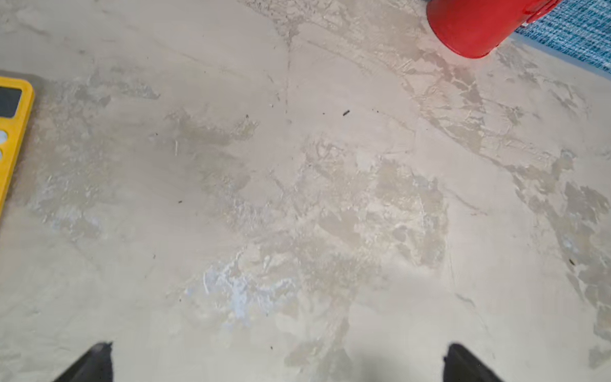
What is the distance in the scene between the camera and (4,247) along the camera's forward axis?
20.3cm

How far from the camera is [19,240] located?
0.206m

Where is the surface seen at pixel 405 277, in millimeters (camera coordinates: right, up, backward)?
(78, -61, -291)

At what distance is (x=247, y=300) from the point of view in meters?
0.247

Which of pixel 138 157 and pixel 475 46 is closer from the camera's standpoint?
pixel 138 157

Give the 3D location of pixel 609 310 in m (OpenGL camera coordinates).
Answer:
(0.278, -0.099, -0.354)

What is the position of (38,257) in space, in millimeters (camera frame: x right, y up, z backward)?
(-164, -37, -209)

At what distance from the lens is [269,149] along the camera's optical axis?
27.5 centimetres

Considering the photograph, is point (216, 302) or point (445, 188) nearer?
point (216, 302)

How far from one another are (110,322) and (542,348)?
33.4 cm

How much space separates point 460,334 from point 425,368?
4.1 centimetres

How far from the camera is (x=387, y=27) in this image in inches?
13.91

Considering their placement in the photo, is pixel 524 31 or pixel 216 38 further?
pixel 524 31

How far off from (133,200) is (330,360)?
170mm

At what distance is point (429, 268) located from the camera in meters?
0.300

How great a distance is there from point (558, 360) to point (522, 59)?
29.5 cm

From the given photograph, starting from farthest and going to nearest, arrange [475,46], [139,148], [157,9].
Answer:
[475,46], [157,9], [139,148]

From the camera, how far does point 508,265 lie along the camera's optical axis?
12.91 inches

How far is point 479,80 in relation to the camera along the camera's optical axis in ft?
1.238

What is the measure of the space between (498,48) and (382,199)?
0.821 ft

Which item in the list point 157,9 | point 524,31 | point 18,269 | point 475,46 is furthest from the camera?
point 524,31

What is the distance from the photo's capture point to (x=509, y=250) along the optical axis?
0.333 meters

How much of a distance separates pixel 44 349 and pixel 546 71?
0.538 m
